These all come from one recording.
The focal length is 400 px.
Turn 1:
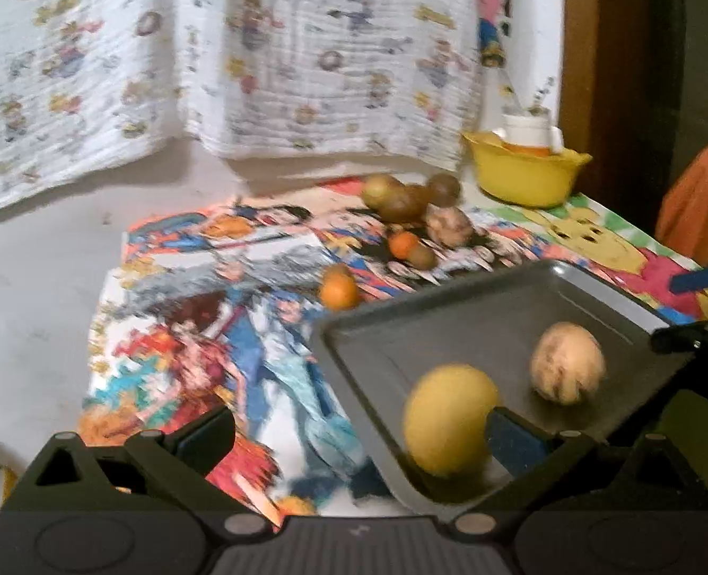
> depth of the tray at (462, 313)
About 34.4 cm.
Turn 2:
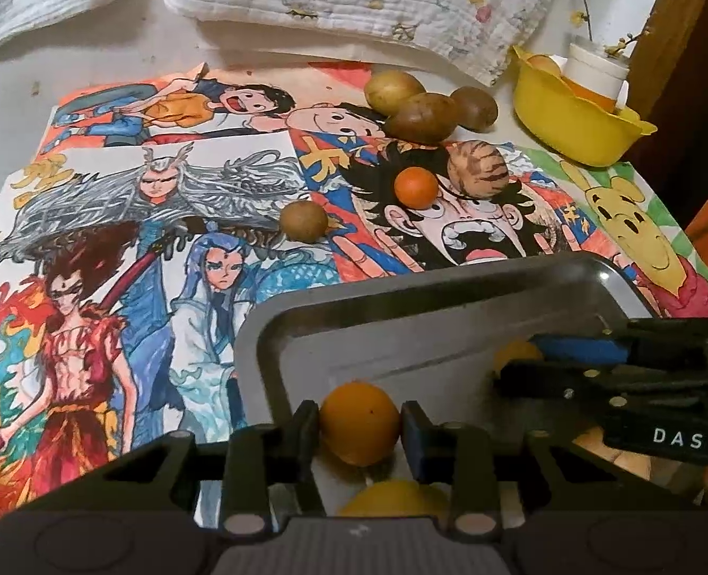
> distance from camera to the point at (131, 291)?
Roughly 19.1 cm from the viewpoint.
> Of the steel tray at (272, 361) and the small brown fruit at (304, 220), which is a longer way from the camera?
My answer is the small brown fruit.
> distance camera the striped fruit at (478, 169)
Looks like 29.7 cm.
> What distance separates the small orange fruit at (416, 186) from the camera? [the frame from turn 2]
The small orange fruit at (416, 186) sits about 28.4 cm away.
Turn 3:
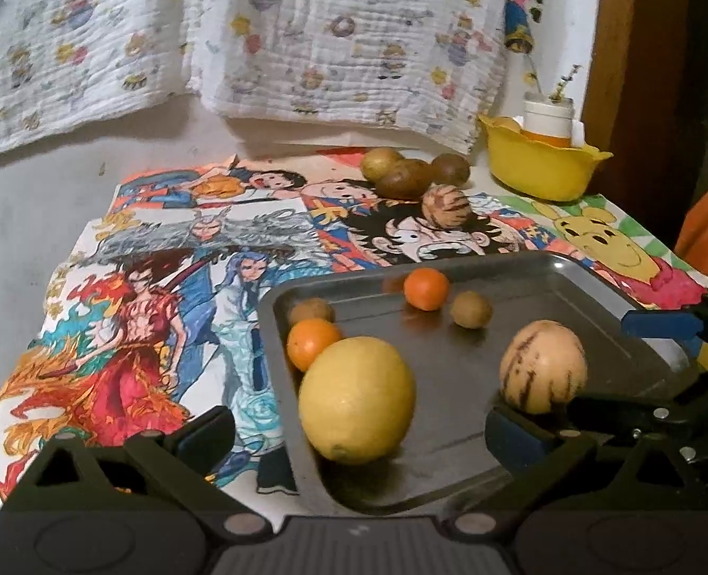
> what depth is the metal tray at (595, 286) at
Somewhere near 31.9 cm.
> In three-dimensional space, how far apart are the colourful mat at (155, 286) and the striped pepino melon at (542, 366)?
27.5 cm
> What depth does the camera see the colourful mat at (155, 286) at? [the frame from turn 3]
28.1 cm.
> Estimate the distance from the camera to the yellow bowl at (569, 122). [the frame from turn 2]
It's roughly 39.5 cm from the lens.
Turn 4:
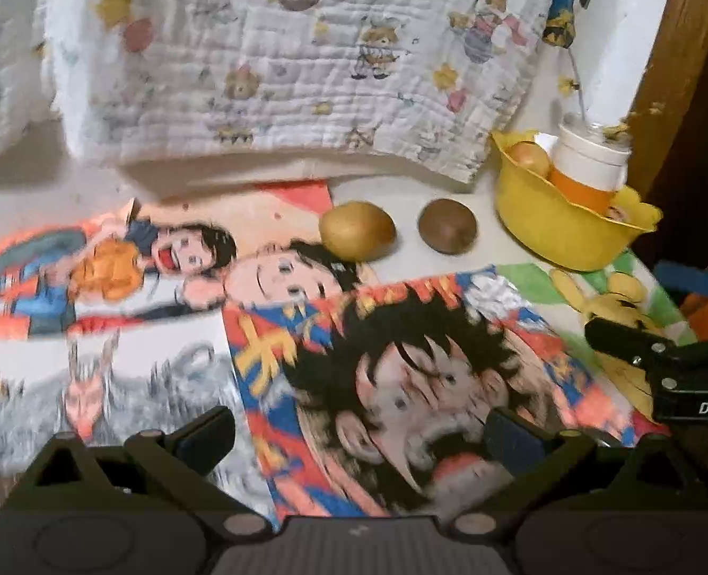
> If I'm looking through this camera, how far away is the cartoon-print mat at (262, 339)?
It's roughly 27.3 cm from the lens.
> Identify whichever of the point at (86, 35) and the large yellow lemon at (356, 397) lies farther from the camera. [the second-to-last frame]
Probably the point at (86, 35).
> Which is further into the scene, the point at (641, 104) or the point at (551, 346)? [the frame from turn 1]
The point at (641, 104) is more distant.
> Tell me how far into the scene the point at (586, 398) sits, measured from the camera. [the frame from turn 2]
About 13.7 cm.
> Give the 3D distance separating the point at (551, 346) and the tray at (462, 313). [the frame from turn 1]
approx 12.0 cm
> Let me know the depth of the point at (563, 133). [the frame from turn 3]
Approximately 49.8 cm.
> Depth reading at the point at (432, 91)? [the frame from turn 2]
It's roughly 48.7 cm from the lens.
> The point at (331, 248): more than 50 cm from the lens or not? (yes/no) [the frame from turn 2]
no
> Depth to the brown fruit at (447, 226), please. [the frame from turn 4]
It's about 37.0 cm away.
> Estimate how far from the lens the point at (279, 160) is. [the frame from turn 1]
Roughly 55.8 cm from the viewpoint.
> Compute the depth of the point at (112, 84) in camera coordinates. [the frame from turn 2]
The depth is 34.1 cm.
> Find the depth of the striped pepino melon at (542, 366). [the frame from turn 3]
Maybe 18.4 cm.
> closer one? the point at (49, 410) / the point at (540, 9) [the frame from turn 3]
Going with the point at (49, 410).
